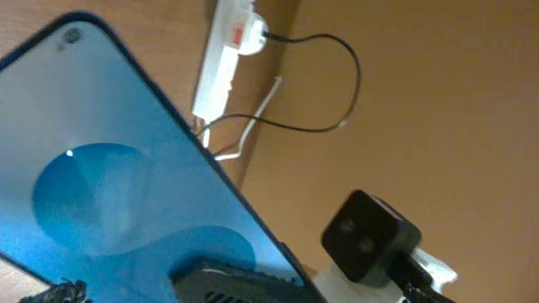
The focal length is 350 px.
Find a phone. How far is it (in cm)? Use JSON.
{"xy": [66, 172], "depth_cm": 10.9}
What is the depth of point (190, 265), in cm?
14.7
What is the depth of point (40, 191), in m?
0.108
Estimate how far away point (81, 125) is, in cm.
10.4
